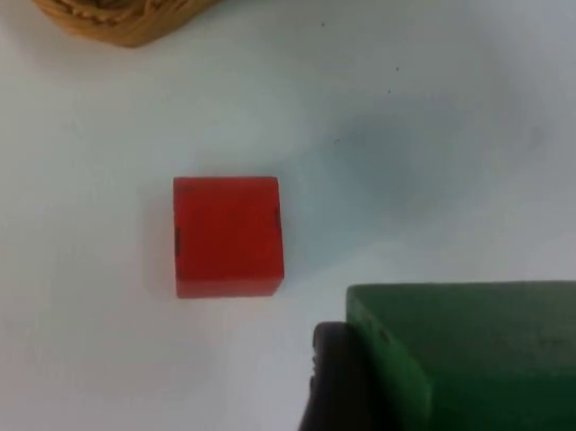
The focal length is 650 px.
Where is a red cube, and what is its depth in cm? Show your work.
Position in the image: (227, 217)
Edge pixels: (227, 177), (230, 294)
Size in pixels = √((230 - 227)² + (294 - 177)²) = 117 px
Physical size ≈ 5.6 cm
Depth = focal length · physical size / size in pixels = 650 · 5.6 / 117 = 31.1 cm
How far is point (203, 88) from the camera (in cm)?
36.9
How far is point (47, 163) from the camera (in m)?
0.347
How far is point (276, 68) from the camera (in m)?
0.377
